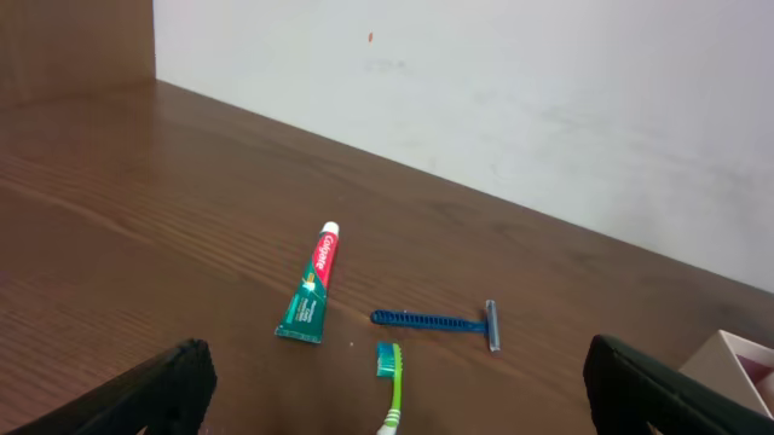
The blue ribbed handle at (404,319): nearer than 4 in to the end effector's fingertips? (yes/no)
No.
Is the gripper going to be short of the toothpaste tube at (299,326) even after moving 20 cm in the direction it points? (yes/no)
No.
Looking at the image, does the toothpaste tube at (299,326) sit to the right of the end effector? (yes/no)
No.
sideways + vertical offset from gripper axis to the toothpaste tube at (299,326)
2.7 in left and 5.2 in down.
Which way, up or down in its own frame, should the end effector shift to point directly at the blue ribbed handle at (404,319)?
Down.
